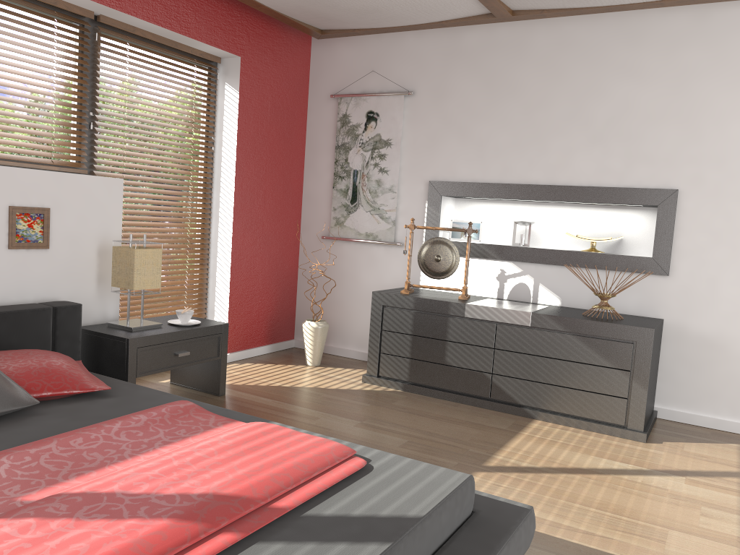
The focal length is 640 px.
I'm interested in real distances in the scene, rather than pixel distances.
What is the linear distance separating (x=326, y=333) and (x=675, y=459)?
235 centimetres

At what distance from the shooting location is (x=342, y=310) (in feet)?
16.3

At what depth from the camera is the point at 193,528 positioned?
1.45 m

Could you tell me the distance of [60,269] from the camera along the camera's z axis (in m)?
3.22

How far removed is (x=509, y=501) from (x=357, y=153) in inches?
127

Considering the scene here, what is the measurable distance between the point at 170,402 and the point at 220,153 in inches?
93.6

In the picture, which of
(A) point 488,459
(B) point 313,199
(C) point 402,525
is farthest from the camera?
(B) point 313,199

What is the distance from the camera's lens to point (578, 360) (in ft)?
11.6

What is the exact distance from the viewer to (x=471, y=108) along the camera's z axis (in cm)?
437

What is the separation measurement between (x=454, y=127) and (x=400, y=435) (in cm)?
224

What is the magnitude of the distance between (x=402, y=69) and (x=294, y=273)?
69.4 inches

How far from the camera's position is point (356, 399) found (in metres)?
3.81

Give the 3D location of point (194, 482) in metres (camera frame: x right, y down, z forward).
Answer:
(-0.46, 0.54, 1.68)

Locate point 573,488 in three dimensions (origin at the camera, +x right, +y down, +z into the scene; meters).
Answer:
(0.86, 0.89, 2.71)

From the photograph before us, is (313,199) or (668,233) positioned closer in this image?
(668,233)

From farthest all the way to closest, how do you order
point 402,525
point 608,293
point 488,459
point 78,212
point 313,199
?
point 313,199
point 608,293
point 78,212
point 488,459
point 402,525

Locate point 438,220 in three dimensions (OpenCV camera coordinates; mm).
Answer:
(481, -404, 4511)

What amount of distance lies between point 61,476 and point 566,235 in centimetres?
350

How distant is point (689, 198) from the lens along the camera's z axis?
3738mm

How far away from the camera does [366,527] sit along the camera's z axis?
1600 millimetres

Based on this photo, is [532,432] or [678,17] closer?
[532,432]

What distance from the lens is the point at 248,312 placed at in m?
4.67

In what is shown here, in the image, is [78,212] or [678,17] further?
[678,17]
